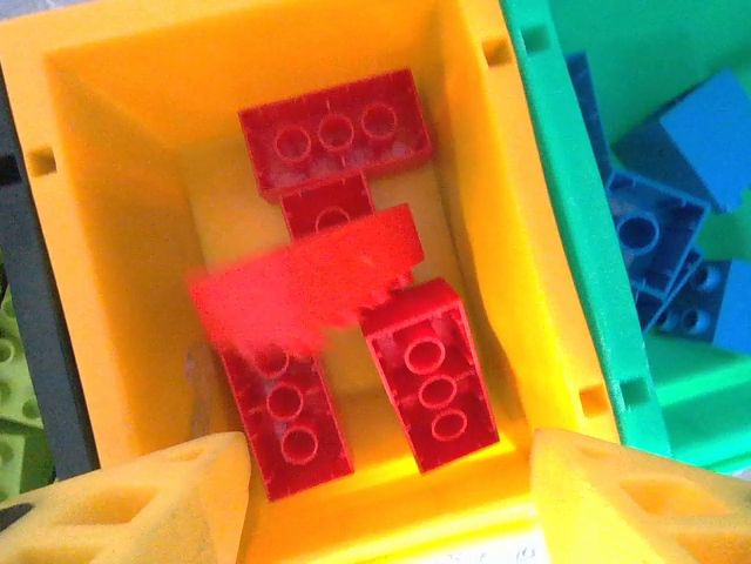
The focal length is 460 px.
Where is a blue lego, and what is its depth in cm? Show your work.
Location: (710, 311)
Endpoints: (705, 262), (705, 341)
Span in the image = 341 - 262 = 79 px
True span ~ 2.8 cm
Distance = focal length * true span / span in the image = 460 * 2.8 / 79 = 16.3 cm
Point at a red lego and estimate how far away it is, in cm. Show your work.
Location: (418, 337)
Endpoints: (387, 391), (475, 355)
Span in the image = sqrt((475 - 387)**2 + (391 - 355)**2) = 95 px
True span ~ 3.2 cm
Distance = focal length * true span / span in the image = 460 * 3.2 / 95 = 15.5 cm
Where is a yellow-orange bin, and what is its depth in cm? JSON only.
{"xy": [129, 91], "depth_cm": 13.0}
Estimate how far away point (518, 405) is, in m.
0.159
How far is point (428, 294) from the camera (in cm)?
16.1
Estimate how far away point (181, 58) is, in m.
0.123
